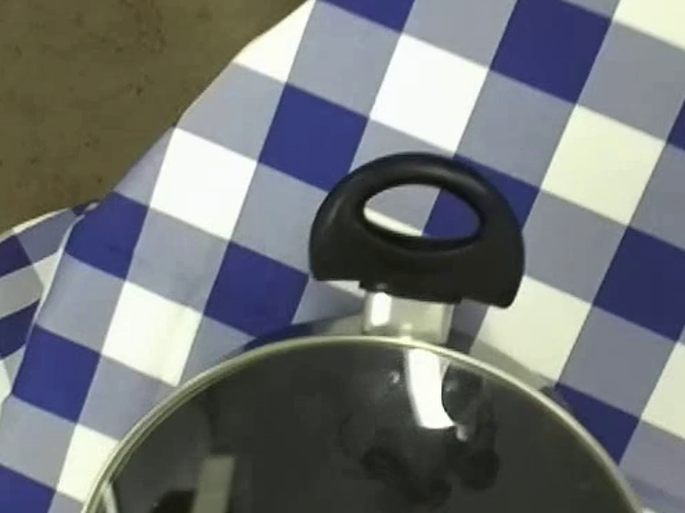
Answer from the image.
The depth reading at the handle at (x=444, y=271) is 38.6 cm.
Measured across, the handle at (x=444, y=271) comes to 5.5 cm.
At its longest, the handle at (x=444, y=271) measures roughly 7.7 cm.
